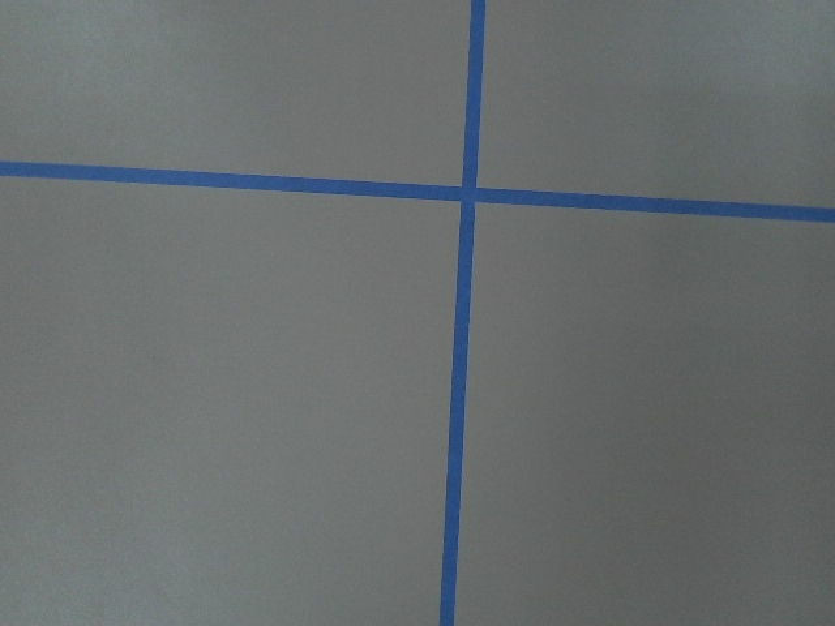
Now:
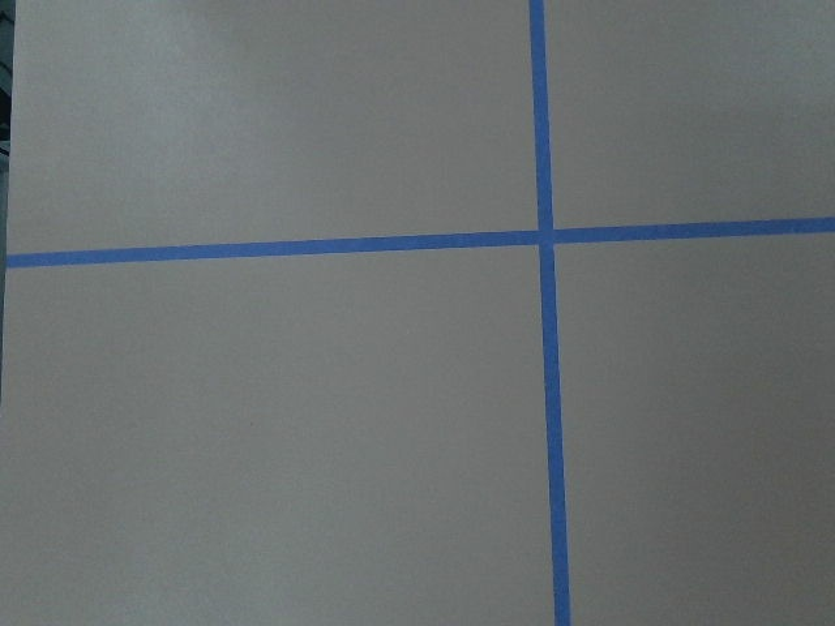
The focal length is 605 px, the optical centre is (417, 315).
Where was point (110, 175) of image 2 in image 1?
[11, 80]
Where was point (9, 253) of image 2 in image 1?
out of view
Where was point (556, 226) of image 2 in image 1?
[479, 184]
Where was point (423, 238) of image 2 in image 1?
[346, 183]
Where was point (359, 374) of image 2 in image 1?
[269, 317]
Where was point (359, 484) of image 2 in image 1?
[261, 426]
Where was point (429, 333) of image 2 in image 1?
[345, 280]
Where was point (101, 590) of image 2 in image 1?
out of view
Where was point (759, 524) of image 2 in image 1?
[639, 485]
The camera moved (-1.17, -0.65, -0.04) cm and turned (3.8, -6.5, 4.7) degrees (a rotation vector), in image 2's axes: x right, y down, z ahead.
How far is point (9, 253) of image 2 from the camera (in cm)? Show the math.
In image 1: out of view, so can't triangulate
Estimated depth ≈ 45.3 cm
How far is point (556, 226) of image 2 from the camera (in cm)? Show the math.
In image 1: (479, 184)
Lens distortion: small
Corrected for the turn = (479, 184) rotated by (-3.8, 6.5, -4.7) degrees = (539, 216)
Disparity in x = 539 − 556 = -17 px
Pixels from centre = 539 − 417 = 122 px
Depth = (focal length × move right − pixels from centre × move ahead) ÷ disparity = (605 × (-1.17) − 122 × (-0.04)) ÷ (-17) = (-707.85 − (-4.88)) ÷ (-17) = -702.97 ÷ (-17) = 41.4 cm
